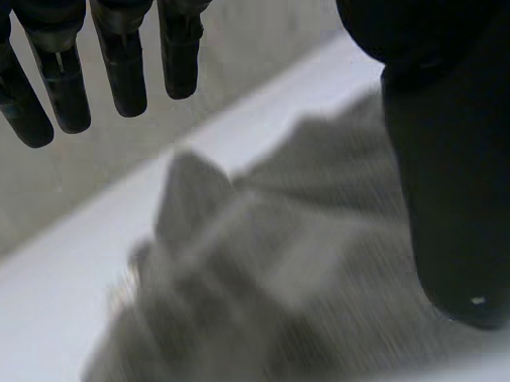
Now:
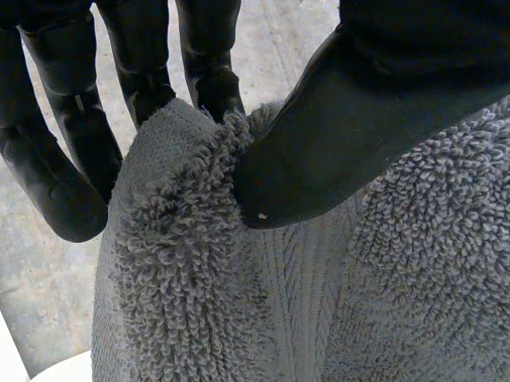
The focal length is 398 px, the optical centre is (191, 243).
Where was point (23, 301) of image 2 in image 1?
out of view
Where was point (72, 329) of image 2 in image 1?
out of view
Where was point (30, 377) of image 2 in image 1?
out of view
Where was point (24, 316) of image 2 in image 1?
out of view
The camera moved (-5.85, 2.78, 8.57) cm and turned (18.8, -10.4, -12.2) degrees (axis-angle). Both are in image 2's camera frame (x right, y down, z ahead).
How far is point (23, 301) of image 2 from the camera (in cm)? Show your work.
Match in image 1: out of view, so can't triangulate
Depth by eye ~ 61.8 cm
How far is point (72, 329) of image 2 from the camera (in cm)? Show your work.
Match in image 1: out of view, so can't triangulate
Depth by eye ~ 62.9 cm
